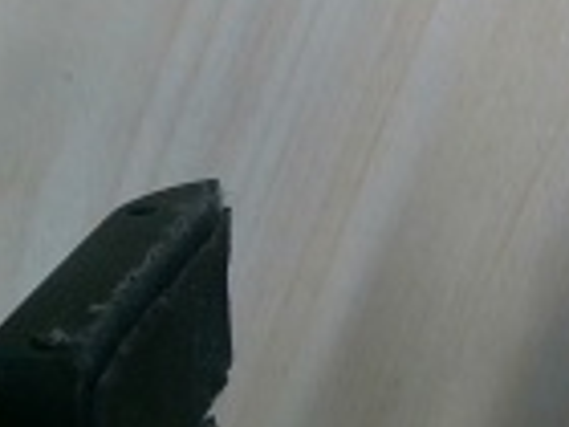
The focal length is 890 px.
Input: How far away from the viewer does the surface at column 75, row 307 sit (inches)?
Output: 3 in
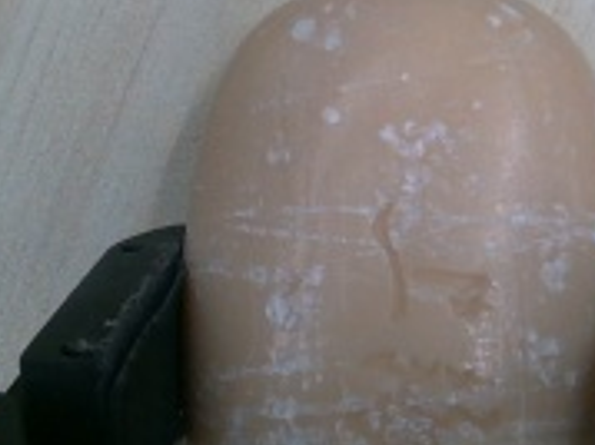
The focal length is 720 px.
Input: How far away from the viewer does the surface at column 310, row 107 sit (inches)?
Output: 3 in
